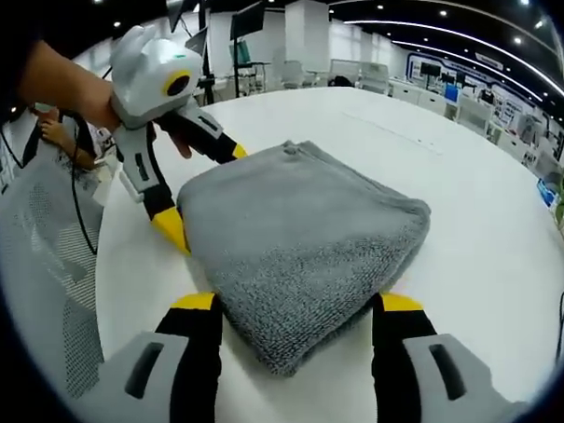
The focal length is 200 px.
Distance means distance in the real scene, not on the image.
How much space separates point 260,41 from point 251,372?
17.915 feet

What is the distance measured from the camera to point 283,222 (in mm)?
139

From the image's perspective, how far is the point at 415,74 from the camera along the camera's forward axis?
4059 millimetres

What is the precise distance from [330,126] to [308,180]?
0.906 feet

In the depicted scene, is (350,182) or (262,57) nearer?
(350,182)

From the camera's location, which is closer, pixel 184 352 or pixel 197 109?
pixel 184 352

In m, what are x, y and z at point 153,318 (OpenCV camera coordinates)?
(-0.103, 0.085, 0.115)

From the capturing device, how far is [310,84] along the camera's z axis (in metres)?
3.125

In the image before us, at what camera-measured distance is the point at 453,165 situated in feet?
0.872

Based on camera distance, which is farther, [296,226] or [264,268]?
[296,226]

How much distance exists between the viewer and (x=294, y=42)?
10.822 feet

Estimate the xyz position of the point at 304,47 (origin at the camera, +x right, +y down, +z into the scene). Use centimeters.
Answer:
(44.4, -363.4, 325.5)

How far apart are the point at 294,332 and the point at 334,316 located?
0.85 inches

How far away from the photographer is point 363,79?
7.464ft

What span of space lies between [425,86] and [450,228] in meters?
6.163

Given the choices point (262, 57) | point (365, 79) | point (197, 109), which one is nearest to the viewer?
point (197, 109)

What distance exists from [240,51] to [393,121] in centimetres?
177.8

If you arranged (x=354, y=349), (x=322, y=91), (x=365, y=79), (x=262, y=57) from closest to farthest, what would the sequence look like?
(x=354, y=349)
(x=322, y=91)
(x=365, y=79)
(x=262, y=57)

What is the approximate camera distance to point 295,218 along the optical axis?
0.461 feet

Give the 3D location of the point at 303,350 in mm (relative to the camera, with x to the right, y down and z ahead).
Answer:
(9, 65, 75)

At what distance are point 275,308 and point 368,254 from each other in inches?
2.42

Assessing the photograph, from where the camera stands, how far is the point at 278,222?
0.459 feet

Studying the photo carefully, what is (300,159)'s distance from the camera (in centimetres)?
20.0
